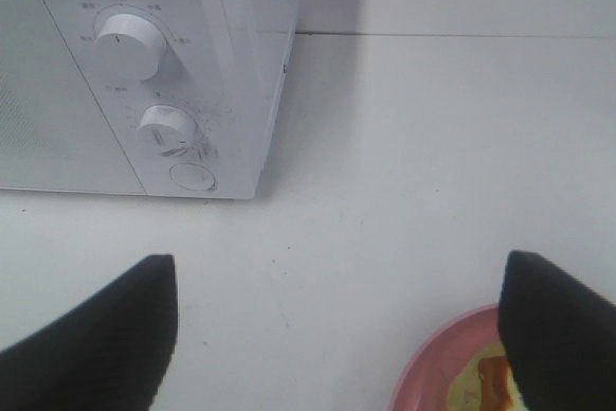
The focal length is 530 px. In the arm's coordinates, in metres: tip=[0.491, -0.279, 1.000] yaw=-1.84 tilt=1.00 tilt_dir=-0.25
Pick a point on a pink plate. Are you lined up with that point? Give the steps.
Pink plate: at (419, 396)
Spot straight below the gripper: below the picture
Error right in the picture ≈ 0.048 m
Error up in the picture ≈ 0.029 m
Picture right, in the arm's axes = (cos(yaw), sin(yaw)) = (cos(-1.84), sin(-1.84)) = (-0.266, -0.964)
Picture up, in the arm's axes = (-sin(yaw), cos(yaw)) = (0.964, -0.266)
Move = error right × picture right + error up × picture up = 0.048 × (-0.266, -0.964) + 0.029 × (0.964, -0.266) = (0.015, -0.054) m
Target = tip + move = (0.491, -0.279) + (0.015, -0.054) = (0.506, -0.333) m
Distance to move = √(0.015² + (-0.054)²) = 0.056 m
Lined up (within 0.02 m)? 0.056 ≥ 0.02, so no
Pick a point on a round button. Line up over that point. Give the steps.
Round button: at (130, 47)
Spot straight below the gripper: below the picture
Error right in the picture ≈ -0.116 m
Error up in the picture ≈ 0.181 m
Picture right, in the arm's axes = (cos(yaw), sin(yaw)) = (cos(-1.84), sin(-1.84)) = (-0.266, -0.964)
Picture up, in the arm's axes = (-sin(yaw), cos(yaw)) = (0.964, -0.266)
Move = error right × picture right + error up × picture up = -0.116 × (-0.266, -0.964) + 0.181 × (0.964, -0.266) = (0.205, 0.064) m
Target = tip + move = (0.491, -0.279) + (0.205, 0.064) = (0.696, -0.215) m
Distance to move = √(0.205² + 0.064²) = 0.215 m
Lined up before moving (within 0.02 m)? 0.215 ≥ 0.02, so no
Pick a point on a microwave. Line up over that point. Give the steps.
Microwave: at (146, 31)
Spot straight below the gripper: below the picture
Error right in the picture ≈ -0.108 m
Error up in the picture ≈ 0.190 m
Picture right, in the arm's axes = (cos(yaw), sin(yaw)) = (cos(-1.84), sin(-1.84)) = (-0.266, -0.964)
Picture up, in the arm's axes = (-sin(yaw), cos(yaw)) = (0.964, -0.266)
Move = error right × picture right + error up × picture up = -0.108 × (-0.266, -0.964) + 0.190 × (0.964, -0.266) = (0.212, 0.054) m
Target = tip + move = (0.491, -0.279) + (0.212, 0.054) = (0.703, -0.225) m
Distance to move = √(0.212² + 0.054²) = 0.219 m
Lined up before moving (within 0.02 m)? 0.219 ≥ 0.02, so no
